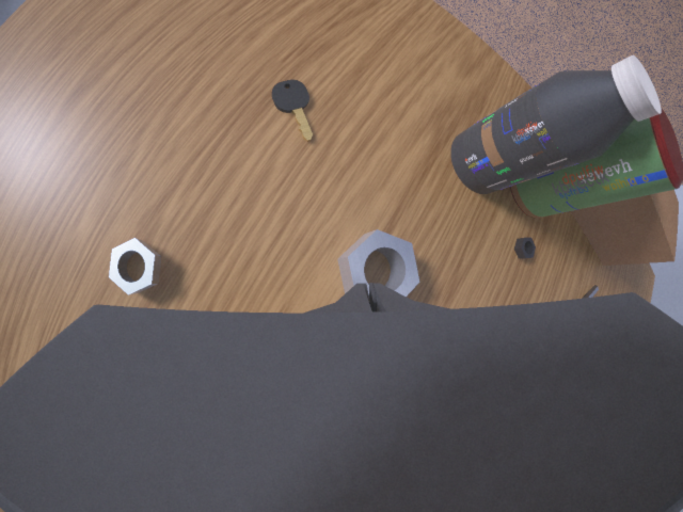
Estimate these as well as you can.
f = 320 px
How far from the camera would you say the can at [610, 174] is? Spell it out. Answer: Fourteen centimetres
closer one? the bottle at [554, 126] / the box at [633, 229] Answer: The bottle
By how much does the camera's distance to the spot at [553, 278] exceed its distance to the key at [294, 102]? Spell it out. Answer: Six centimetres
Looking at this photo, what's the depth of the nut at [393, 254]? Spell it out. Answer: Eighteen centimetres
Give me the depth of the spot at [212, 297]. Spell it out. Answer: Sixteen centimetres
What's the distance to the spot at [114, 190] from the camera position? Spell it out. Answer: Fifteen centimetres
